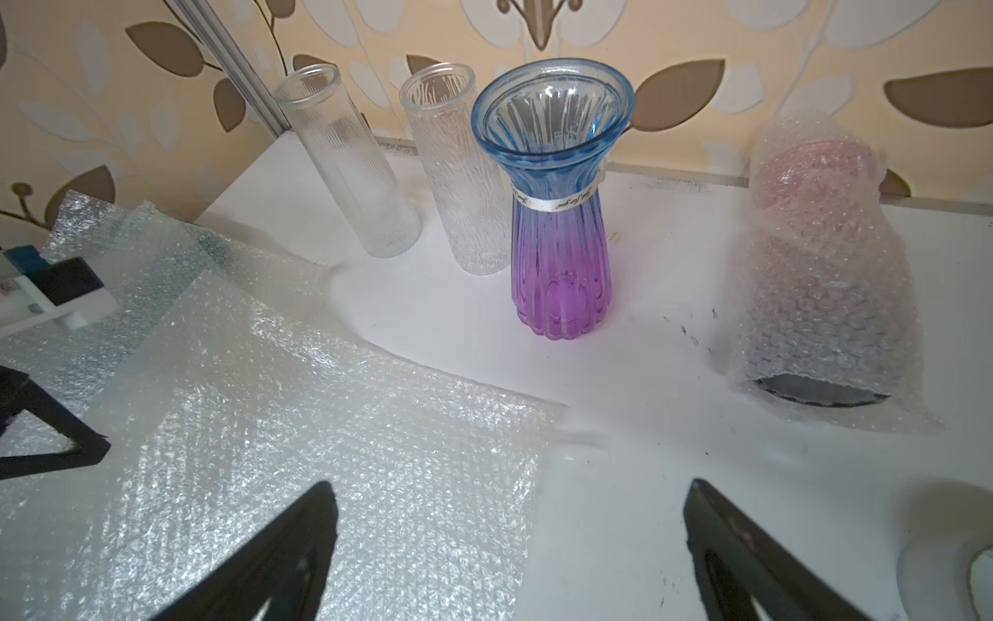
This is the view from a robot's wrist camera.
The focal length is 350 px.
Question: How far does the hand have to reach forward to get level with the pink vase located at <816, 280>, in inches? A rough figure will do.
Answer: 7 inches.

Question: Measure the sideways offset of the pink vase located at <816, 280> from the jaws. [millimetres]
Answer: Right: 231 millimetres.

